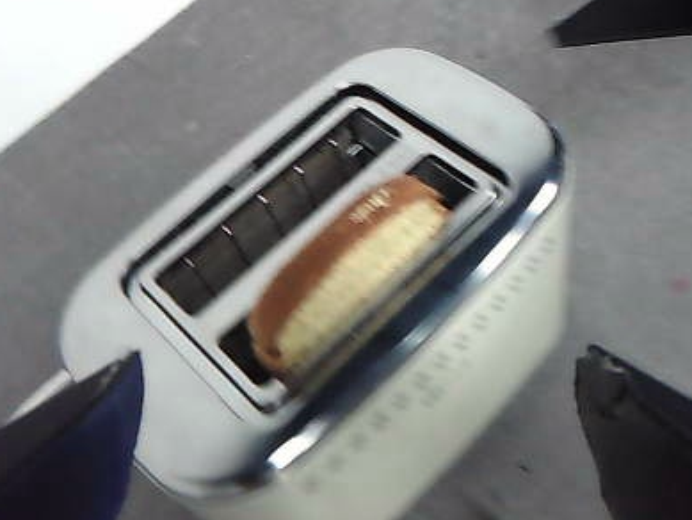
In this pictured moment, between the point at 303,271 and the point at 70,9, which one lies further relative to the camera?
the point at 70,9

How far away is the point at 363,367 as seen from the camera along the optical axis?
13.79 inches

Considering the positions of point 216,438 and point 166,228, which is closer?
point 216,438

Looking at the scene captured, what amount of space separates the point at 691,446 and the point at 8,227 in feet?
2.215

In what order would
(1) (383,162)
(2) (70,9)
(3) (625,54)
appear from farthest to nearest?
(2) (70,9)
(3) (625,54)
(1) (383,162)

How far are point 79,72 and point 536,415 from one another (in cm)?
51.1

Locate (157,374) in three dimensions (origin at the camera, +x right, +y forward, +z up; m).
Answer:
(-0.085, 0.370, -0.051)

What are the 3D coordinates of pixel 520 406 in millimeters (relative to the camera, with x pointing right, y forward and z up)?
(110, 513, -92)

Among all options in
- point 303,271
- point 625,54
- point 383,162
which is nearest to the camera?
point 303,271

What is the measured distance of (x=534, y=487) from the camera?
487 mm

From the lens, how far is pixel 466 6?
0.707m

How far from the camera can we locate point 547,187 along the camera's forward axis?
1.249ft

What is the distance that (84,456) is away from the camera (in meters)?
0.109

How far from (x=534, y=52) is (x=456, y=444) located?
0.354m

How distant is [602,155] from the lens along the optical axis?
600mm

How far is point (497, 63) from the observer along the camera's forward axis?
666 mm

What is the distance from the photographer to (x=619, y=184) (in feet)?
1.915

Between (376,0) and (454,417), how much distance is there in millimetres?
443

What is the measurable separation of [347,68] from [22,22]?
372 millimetres

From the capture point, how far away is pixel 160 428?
0.356 meters

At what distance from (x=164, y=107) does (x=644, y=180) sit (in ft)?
1.346

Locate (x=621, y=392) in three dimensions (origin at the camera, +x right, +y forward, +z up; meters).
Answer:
(0.039, 0.114, -0.019)
